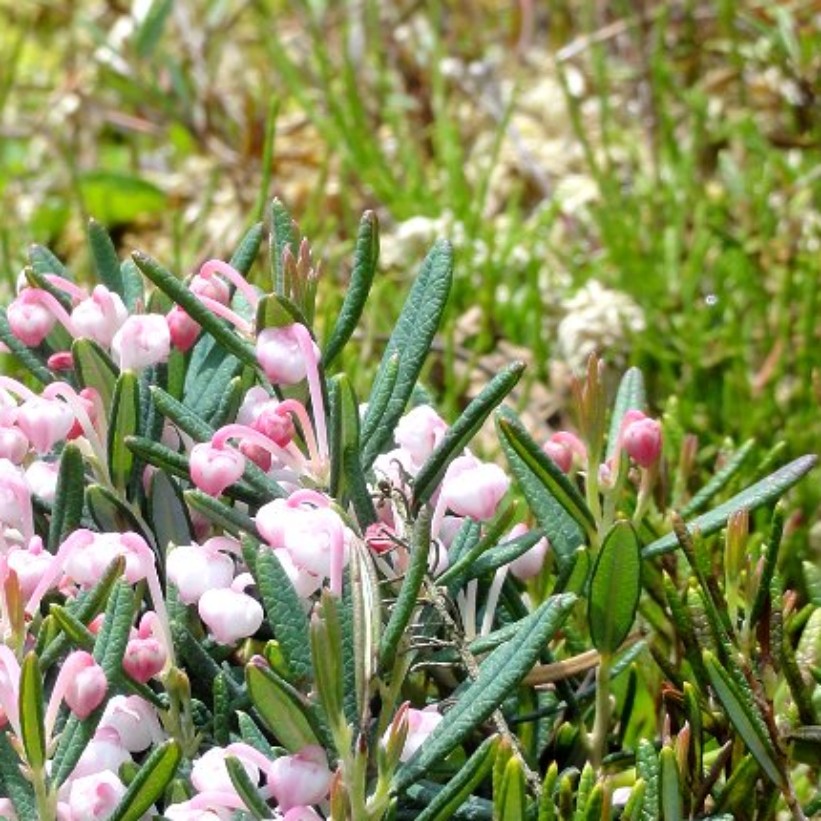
The real-world distance between the flower cluster at (102, 596) and the narrow green leaf at (409, 346) is approximately 6.4 cm.
The true width of the narrow green leaf at (409, 346) is 0.6 cm.
Along its longest axis, the narrow green leaf at (409, 346) measures 3.4 cm.
